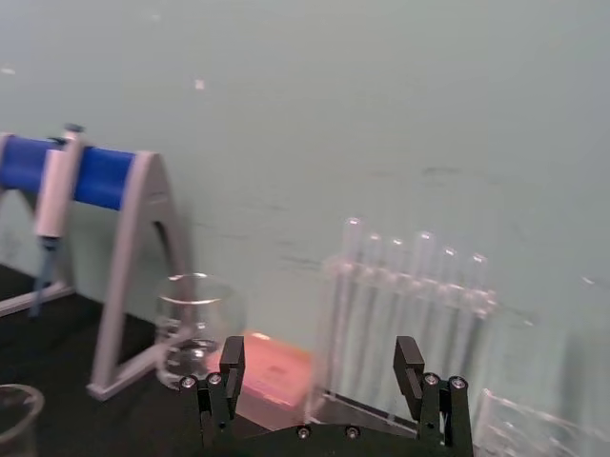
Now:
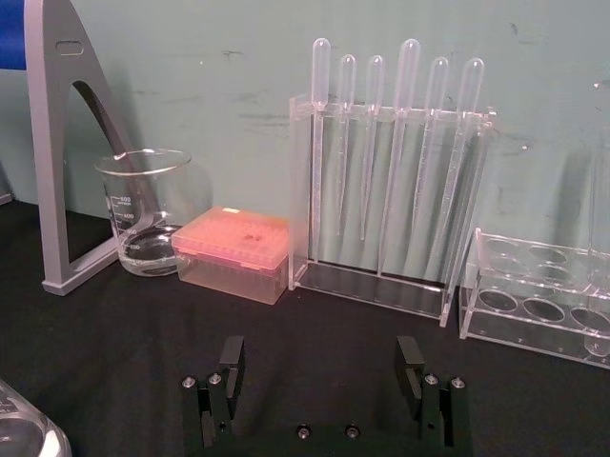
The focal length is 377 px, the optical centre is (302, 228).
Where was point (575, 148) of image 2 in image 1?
[574, 331]
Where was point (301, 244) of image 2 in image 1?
[321, 378]
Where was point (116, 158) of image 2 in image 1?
[172, 279]
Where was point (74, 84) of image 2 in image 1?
[153, 222]
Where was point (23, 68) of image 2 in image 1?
[117, 208]
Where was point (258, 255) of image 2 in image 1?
[281, 390]
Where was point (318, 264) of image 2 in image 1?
[335, 399]
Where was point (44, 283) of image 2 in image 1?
[88, 386]
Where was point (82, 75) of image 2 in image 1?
[160, 217]
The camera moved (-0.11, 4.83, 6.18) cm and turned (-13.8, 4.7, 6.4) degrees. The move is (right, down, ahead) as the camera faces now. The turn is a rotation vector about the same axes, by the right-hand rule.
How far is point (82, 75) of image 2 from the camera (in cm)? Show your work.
Match in image 1: (160, 217)
Lens distortion: small
Corrected for the turn = (160, 217) rotated by (13.8, -4.7, -6.4) degrees = (112, 141)
Parallax in y = 141 - 75 = 66 px
Pixels from centre = 141 - 228 = -87 px
Depth = (focal length * move down - pixels from centre * move ahead) / parallax = (377 * 4.83 - (-87) * 6.18) / 66 = (1820.91 - (-537.66)) / 66 = 2358.57 / 66 = 35.7 cm
